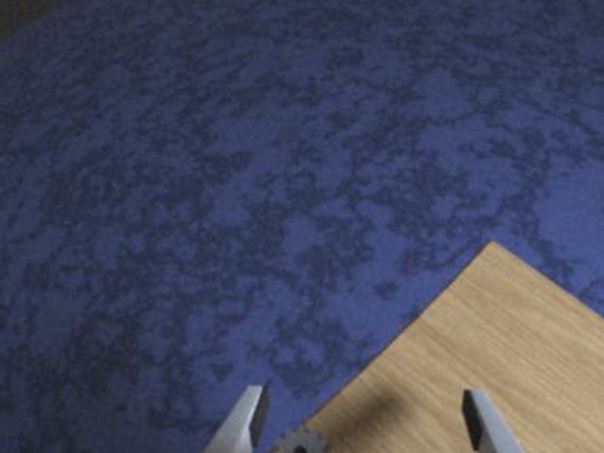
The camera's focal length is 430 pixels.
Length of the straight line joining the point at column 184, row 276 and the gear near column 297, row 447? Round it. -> 0.97 meters
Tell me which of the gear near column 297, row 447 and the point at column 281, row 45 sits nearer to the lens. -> the gear near column 297, row 447
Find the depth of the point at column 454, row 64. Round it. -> 1.46 meters
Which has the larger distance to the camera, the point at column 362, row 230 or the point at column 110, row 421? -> the point at column 362, row 230
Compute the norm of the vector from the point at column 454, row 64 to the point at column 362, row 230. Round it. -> 0.83 meters
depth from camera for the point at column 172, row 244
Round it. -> 1.15 meters
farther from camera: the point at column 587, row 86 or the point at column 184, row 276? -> the point at column 587, row 86
